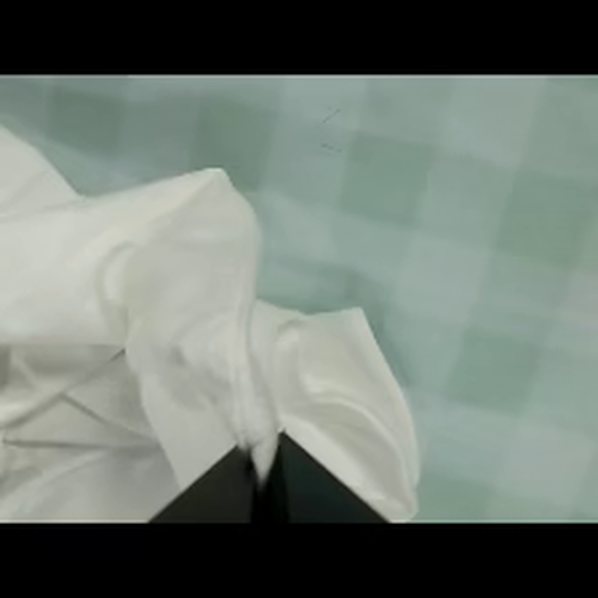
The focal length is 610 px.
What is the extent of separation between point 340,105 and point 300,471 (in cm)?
21.1

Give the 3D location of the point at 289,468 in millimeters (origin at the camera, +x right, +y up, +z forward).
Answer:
(8, -36, 163)

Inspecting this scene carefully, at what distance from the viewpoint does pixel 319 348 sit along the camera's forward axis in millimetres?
311

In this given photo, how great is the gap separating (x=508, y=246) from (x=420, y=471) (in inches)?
4.96

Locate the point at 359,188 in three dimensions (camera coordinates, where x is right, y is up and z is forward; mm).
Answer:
(51, 74, 312)

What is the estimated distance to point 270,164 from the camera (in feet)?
1.033

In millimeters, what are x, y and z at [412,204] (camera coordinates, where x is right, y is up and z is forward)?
(77, 65, 309)

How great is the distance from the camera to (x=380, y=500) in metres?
0.311

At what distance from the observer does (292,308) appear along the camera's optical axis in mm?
327

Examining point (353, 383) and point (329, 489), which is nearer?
point (329, 489)

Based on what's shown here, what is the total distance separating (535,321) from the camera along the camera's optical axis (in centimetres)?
31.2

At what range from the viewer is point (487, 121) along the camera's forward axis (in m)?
0.298

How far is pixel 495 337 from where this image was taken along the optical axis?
316 millimetres

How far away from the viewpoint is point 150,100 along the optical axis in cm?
31.6

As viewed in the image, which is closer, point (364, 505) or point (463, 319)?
point (364, 505)

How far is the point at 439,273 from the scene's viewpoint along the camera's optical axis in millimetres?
314

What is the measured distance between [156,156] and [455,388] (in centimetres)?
19.9

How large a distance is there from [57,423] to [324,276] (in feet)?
0.515

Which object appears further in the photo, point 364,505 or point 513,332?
point 513,332

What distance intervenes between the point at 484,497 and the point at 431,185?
16.7 cm

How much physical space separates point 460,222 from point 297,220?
82mm
